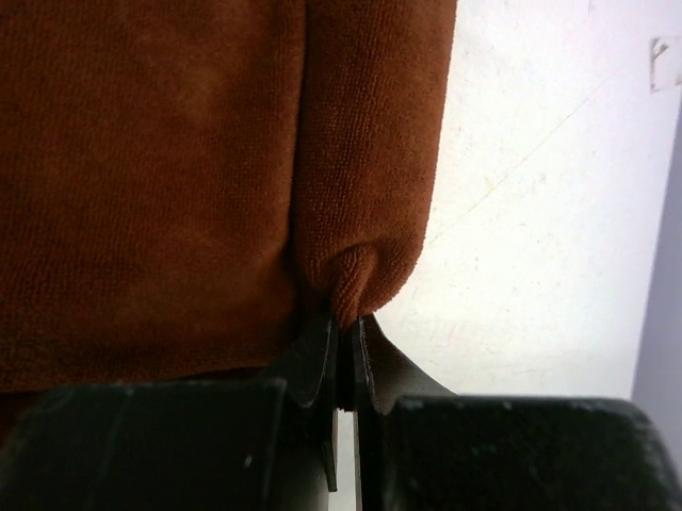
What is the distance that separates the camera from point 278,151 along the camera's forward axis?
12.7 cm

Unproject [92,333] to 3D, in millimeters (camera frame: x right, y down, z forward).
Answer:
(-65, 18, 105)

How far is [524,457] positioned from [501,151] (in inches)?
8.82

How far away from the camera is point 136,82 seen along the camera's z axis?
10.6cm

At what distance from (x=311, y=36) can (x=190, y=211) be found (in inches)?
2.57

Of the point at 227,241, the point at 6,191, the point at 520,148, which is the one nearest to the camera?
the point at 6,191

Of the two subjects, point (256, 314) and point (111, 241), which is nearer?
point (111, 241)

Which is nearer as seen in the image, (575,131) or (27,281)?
(27,281)

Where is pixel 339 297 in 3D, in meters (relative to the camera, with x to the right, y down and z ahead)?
(-0.003, 0.011, 0.128)

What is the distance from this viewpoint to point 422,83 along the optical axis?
13.3 cm

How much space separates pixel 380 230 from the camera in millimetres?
131

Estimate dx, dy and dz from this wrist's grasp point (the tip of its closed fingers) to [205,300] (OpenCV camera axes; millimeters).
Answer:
(-40, -7, -29)

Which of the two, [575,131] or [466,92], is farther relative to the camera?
[575,131]

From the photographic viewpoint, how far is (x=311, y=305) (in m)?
0.136

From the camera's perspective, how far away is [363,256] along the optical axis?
5.11 inches

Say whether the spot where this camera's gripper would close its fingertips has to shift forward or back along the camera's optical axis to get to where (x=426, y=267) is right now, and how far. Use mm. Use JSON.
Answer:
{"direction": "forward", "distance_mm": 51}

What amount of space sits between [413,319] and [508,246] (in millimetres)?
86

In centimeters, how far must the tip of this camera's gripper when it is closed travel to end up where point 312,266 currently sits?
2.8

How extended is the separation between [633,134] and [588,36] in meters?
0.112

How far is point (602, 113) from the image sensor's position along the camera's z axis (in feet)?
1.002

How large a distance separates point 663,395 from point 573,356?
8.71 inches

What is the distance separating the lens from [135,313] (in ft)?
0.359

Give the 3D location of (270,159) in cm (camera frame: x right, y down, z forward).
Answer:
(-2.4, -3.1, 12.6)

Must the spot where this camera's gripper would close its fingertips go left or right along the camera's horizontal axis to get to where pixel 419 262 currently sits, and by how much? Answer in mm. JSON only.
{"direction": "right", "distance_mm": 34}

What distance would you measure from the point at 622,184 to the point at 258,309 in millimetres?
341

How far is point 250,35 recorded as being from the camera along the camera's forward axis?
124 mm

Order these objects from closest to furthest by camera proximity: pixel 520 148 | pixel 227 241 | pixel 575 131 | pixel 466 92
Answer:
pixel 227 241 → pixel 466 92 → pixel 520 148 → pixel 575 131
